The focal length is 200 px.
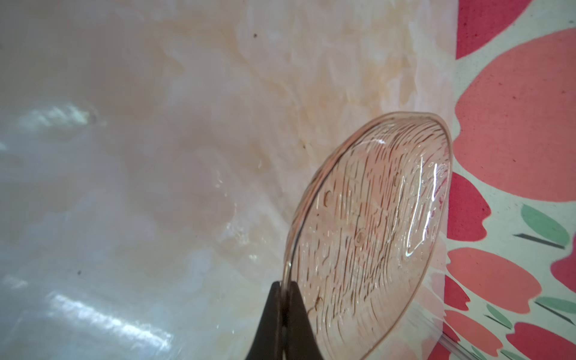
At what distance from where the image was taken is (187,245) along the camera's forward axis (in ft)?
0.348

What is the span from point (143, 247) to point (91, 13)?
3.39 inches

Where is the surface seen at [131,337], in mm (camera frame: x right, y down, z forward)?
(-78, 77, 103)

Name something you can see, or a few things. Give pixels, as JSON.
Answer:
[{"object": "amber translucent plate", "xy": [368, 233]}]

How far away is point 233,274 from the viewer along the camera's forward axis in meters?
0.128

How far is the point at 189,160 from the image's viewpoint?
95 millimetres

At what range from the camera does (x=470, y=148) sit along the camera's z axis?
26.7 centimetres

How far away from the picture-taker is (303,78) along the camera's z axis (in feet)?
0.380

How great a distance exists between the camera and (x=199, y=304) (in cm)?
12.0

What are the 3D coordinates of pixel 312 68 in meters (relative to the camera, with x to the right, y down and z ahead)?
(0.017, -0.059, 0.117)

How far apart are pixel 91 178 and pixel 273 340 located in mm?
86

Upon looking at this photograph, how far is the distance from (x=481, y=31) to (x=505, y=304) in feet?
1.695

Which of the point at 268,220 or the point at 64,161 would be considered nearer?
the point at 64,161

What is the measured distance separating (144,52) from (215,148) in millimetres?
43

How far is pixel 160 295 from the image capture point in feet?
0.346

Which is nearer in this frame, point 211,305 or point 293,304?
point 293,304

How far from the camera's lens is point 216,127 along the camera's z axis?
0.097 m

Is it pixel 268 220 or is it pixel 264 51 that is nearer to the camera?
pixel 264 51
